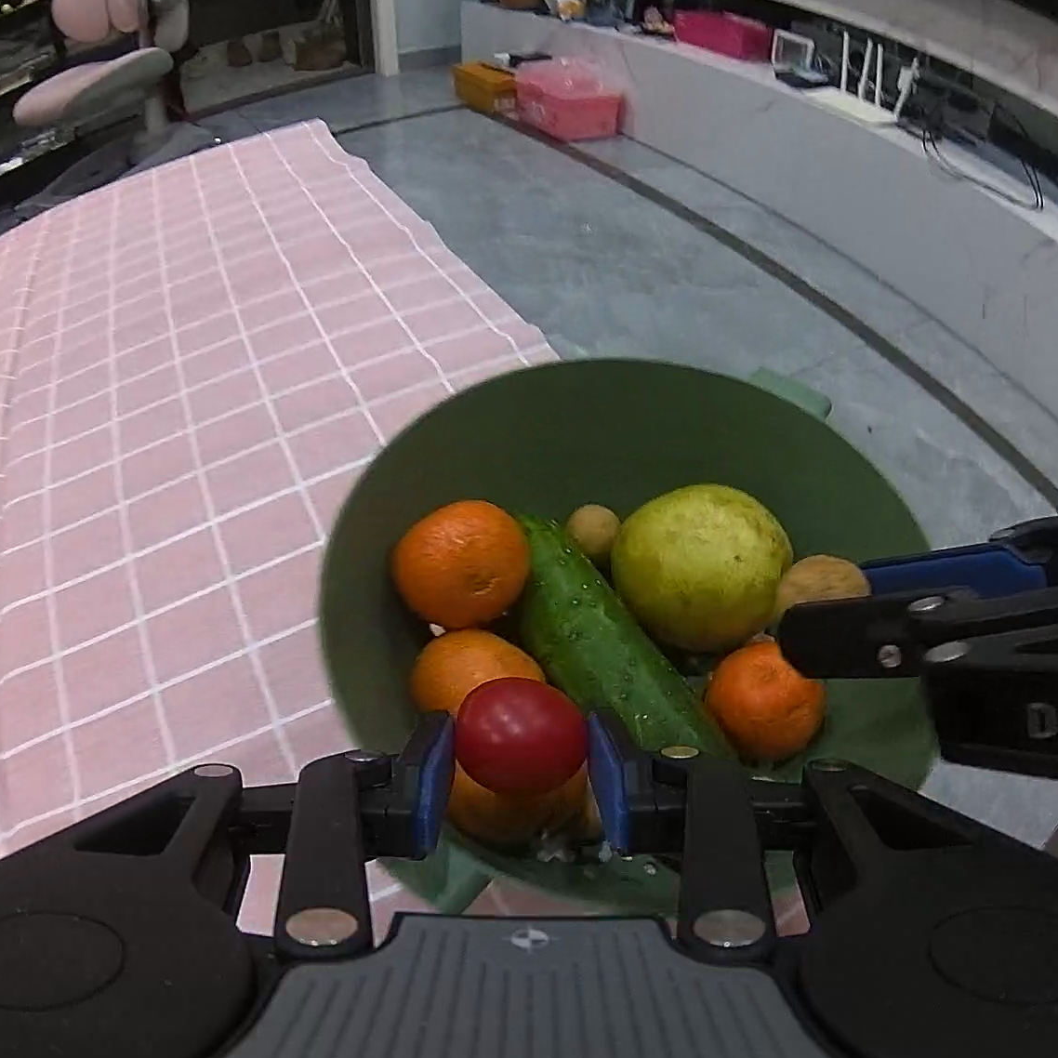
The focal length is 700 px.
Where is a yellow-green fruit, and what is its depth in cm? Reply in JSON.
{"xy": [702, 558], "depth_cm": 23.3}
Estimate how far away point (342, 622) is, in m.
0.196
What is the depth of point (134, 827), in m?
0.078
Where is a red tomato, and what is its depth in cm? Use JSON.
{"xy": [522, 738], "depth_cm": 13.9}
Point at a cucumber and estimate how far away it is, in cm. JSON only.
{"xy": [578, 629], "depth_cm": 23.3}
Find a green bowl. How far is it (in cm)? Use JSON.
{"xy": [614, 432], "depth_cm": 27.6}
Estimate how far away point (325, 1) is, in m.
2.628
